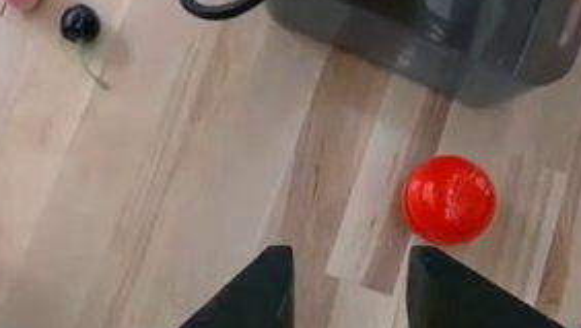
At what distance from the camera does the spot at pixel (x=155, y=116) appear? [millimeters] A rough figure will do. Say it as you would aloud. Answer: Four hundred thirty-one millimetres
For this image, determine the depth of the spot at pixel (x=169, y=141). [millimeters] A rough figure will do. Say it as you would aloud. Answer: Four hundred twenty-nine millimetres
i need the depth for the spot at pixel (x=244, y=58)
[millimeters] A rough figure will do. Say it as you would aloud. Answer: Four hundred forty-one millimetres
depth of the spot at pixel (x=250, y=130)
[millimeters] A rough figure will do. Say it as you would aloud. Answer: Four hundred thirty-two millimetres
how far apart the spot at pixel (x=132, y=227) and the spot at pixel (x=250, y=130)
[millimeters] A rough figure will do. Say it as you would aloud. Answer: Ninety-six millimetres
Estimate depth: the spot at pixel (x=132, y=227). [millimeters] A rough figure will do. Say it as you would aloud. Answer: Four hundred seventeen millimetres
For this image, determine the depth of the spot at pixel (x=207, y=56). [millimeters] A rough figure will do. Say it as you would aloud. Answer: Four hundred forty millimetres
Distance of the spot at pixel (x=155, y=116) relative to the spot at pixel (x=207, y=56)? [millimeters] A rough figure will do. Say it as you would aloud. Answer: Fifty-two millimetres
